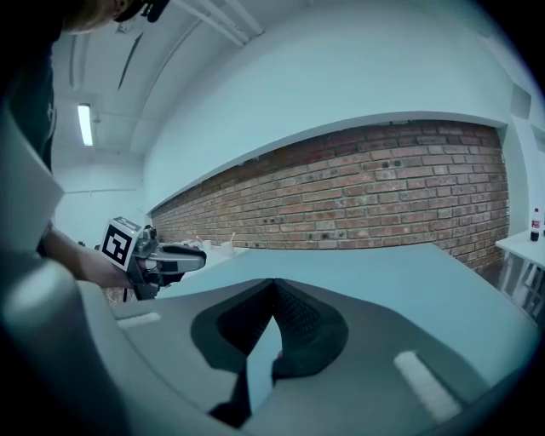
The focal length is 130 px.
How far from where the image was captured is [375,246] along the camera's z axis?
57.2 cm

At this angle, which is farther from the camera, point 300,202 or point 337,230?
point 300,202

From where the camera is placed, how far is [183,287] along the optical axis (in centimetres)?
45.0

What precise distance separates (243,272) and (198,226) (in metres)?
1.06

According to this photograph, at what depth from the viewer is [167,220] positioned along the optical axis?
76.13 inches

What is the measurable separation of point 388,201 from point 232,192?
1052 mm

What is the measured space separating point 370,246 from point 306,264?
365 millimetres

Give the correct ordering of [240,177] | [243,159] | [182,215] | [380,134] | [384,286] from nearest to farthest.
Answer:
[384,286]
[380,134]
[243,159]
[240,177]
[182,215]

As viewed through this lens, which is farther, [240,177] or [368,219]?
[240,177]

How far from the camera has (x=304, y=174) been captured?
72.4 cm

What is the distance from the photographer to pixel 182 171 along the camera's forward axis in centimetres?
121.3

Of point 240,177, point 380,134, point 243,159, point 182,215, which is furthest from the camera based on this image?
point 182,215

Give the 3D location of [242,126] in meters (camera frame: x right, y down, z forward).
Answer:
(-0.216, -0.611, 0.753)

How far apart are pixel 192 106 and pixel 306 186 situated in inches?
63.57

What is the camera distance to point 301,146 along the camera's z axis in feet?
2.33

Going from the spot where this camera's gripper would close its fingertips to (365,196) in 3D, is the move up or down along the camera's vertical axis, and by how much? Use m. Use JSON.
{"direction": "up", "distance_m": 0.159}

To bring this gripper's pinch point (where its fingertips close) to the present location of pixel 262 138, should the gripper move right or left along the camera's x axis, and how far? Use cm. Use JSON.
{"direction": "left", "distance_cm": 6.1}

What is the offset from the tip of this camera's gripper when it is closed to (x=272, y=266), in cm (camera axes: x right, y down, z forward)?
(-0.4, 18.8, 49.4)

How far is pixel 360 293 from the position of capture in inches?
11.82

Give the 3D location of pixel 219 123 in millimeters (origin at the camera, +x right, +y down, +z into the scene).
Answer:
(-444, -752, 863)

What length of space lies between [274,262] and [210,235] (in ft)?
2.88

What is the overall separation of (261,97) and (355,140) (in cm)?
63.9

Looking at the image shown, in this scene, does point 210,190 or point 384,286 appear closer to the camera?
point 384,286

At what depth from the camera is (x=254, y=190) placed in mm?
909

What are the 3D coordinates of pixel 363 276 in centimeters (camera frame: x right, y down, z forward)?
(31.1, 20.8, 37.7)

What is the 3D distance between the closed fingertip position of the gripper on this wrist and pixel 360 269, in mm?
487

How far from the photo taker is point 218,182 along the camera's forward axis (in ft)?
3.59
